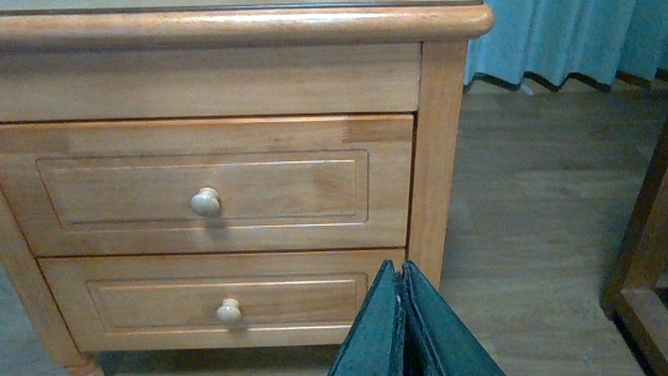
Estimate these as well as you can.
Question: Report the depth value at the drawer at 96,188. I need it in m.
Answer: 0.444

